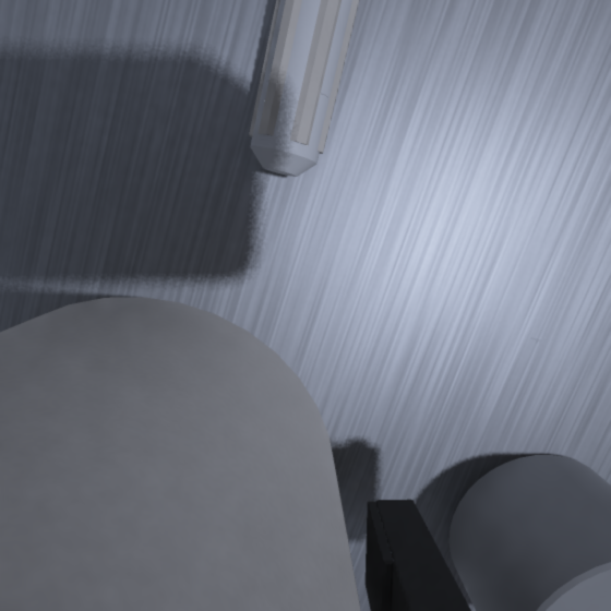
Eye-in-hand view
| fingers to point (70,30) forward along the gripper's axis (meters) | 0.012 |
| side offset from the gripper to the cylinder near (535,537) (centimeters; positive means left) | -5.5 |
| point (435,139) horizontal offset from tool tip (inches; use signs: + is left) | -1.5 |
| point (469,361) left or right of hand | right |
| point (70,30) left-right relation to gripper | left |
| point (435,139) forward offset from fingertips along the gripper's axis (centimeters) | 1.3 |
